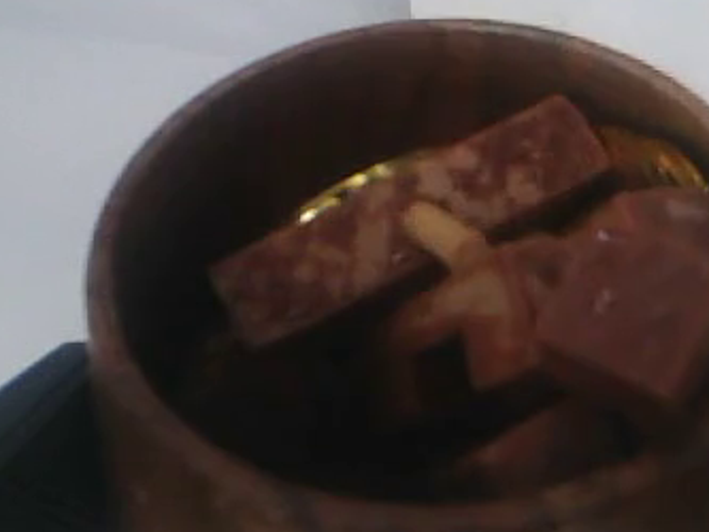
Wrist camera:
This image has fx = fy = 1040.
How far is the spot at 492,188 away from the spot at 109,64?
A. 13.4 inches
B. 26.8 inches
-> B. 26.8 inches
I wonder if the spot at 492,188 is further away from the camera than the spot at 109,64.
A. Yes
B. No
-> B. No
Give me the range from the camera to the spot at 367,356.
A. 4.3 inches
B. 2.1 inches
-> A. 4.3 inches
At what distance from the camera does the spot at 627,139 appear?
A. 4.7 inches
B. 7.3 inches
-> A. 4.7 inches
Looking at this photo, what's the depth of the spot at 377,405?
A. 2.3 inches
B. 7.9 inches
C. 4.2 inches
D. 14.7 inches
-> C. 4.2 inches
Is the spot at 273,18 less than 50 inches away from where the picture was taken?
A. No
B. Yes
-> B. Yes
